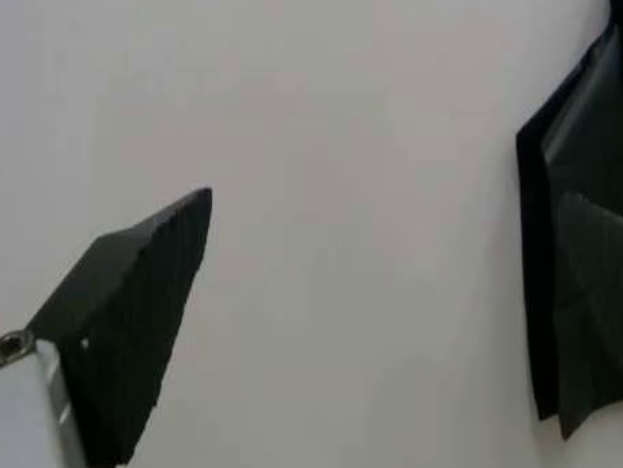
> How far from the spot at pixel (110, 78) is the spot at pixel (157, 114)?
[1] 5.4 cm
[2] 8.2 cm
[1]
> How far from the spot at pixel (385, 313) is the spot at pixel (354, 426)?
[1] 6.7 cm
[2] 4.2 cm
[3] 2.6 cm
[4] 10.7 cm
[4]
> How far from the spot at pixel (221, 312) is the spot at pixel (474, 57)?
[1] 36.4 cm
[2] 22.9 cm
[1]
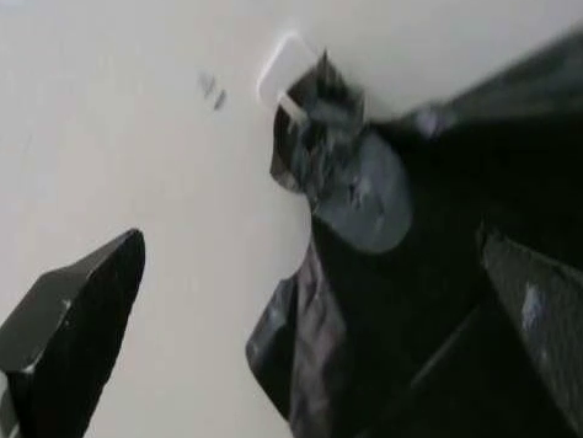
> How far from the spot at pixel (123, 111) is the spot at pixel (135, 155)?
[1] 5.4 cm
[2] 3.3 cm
[2]
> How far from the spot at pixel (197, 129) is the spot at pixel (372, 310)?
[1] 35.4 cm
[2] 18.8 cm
[2]
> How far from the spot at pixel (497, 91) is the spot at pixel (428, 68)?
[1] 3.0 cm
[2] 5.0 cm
[2]
